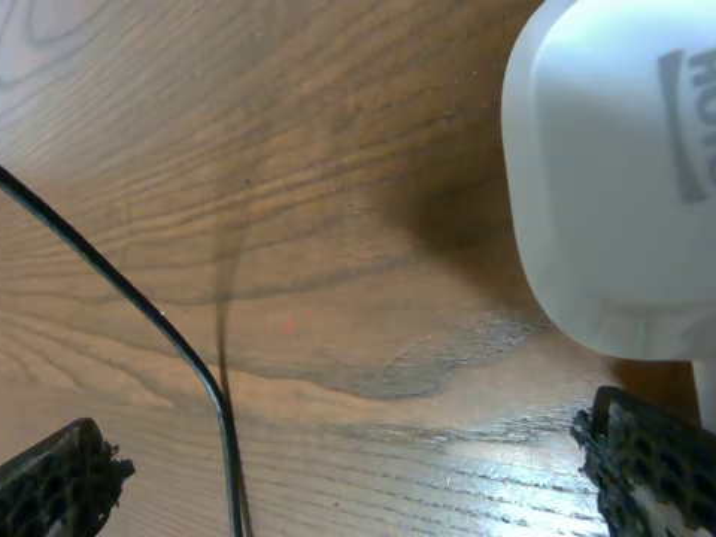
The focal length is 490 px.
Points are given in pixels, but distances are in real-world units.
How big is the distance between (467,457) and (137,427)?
174mm

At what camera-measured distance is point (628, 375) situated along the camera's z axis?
0.355ft

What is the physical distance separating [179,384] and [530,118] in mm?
191

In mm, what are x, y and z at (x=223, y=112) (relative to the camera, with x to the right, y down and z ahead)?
(-53, -61, 186)

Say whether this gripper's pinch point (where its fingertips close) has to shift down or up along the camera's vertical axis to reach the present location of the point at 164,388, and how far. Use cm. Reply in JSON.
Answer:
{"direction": "down", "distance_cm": 2.1}

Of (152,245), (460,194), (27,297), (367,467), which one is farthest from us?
(27,297)

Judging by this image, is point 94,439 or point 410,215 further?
point 410,215

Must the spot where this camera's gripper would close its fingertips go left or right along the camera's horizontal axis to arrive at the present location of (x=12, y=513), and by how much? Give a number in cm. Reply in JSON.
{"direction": "left", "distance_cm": 4.3}

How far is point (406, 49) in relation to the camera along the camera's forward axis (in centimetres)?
13.7

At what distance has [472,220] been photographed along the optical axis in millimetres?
128

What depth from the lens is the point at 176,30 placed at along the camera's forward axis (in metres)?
0.203

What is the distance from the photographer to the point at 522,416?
4.77 inches

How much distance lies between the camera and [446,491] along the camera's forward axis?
0.443 ft

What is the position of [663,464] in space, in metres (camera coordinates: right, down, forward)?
(0.048, 0.031, 0.078)

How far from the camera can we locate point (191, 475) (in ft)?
0.675

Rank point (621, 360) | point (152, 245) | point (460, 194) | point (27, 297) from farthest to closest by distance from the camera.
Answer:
point (27, 297) → point (152, 245) → point (460, 194) → point (621, 360)

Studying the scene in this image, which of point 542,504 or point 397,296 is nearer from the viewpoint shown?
point 542,504

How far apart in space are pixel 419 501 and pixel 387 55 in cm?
12.9

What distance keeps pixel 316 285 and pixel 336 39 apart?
0.079m

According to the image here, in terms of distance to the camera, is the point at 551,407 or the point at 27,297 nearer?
the point at 551,407

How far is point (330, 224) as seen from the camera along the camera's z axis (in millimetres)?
157

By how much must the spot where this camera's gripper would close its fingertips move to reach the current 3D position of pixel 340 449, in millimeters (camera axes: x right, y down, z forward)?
(0, 24, 62)

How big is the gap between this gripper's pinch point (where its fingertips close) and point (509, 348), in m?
0.054

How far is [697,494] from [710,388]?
1.8 cm

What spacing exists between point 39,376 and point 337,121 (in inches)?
11.33

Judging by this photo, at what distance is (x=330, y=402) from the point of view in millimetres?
159

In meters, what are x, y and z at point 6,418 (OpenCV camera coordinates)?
(-0.274, 0.117, 0.360)
